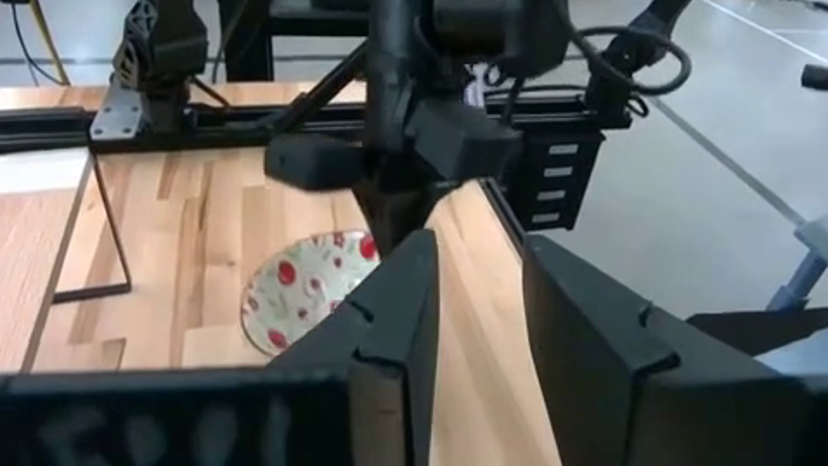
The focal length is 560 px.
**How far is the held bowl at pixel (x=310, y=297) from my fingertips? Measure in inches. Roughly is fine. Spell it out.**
Sixteen inches

